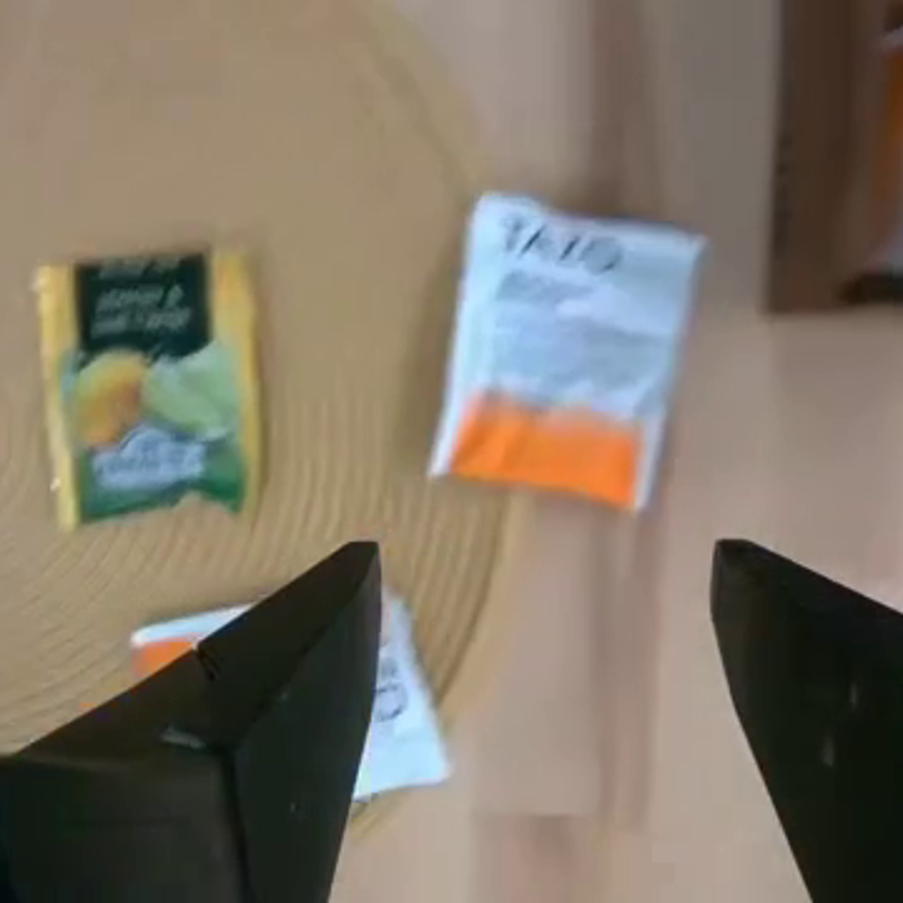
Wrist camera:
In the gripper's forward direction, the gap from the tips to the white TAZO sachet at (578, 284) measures 13.9 centimeters.
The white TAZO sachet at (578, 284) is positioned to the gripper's right.
